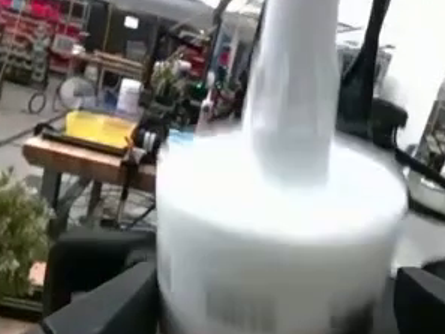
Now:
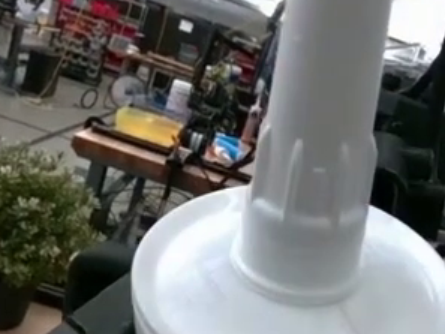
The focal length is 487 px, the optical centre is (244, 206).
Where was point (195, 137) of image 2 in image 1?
[148, 136]
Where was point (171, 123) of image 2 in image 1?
[123, 124]
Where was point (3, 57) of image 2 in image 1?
out of view
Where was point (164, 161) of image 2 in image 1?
[118, 162]
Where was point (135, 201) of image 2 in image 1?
[93, 205]
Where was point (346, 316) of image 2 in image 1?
moved
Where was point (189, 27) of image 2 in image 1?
[135, 23]
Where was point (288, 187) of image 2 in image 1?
moved
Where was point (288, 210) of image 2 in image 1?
moved
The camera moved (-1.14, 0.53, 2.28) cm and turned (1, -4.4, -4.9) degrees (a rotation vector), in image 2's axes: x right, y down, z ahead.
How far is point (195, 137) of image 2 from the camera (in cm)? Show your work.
In image 1: (148, 136)
Lens distortion: small
Corrected for the turn = (148, 136) rotated by (-1, 4.4, 4.9) degrees = (192, 139)
Disparity in x = 192 − 195 = -3 px, too small to triangulate
Estimated depth ≈ 159.6 cm
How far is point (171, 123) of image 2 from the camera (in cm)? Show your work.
In image 1: (123, 124)
Lens distortion: small
Corrected for the turn = (123, 124) rotated by (-1, 4.4, 4.9) degrees = (169, 126)
Disparity in y = 126 − 123 = 3 px, too small to triangulate
Estimated depth ≈ 211.1 cm
